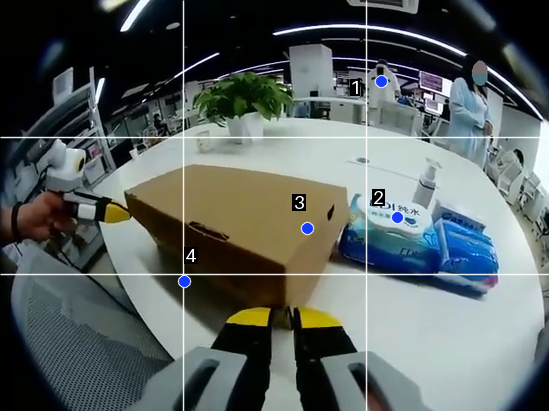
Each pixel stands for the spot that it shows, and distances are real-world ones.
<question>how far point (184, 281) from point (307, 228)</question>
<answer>Just about 0.210 meters.</answer>
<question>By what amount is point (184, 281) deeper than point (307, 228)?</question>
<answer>Just about 0.107 meters.</answer>
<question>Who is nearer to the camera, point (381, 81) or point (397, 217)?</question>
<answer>Should be point (397, 217).</answer>
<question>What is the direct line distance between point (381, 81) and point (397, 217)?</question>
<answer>About 2.723 meters apart.</answer>
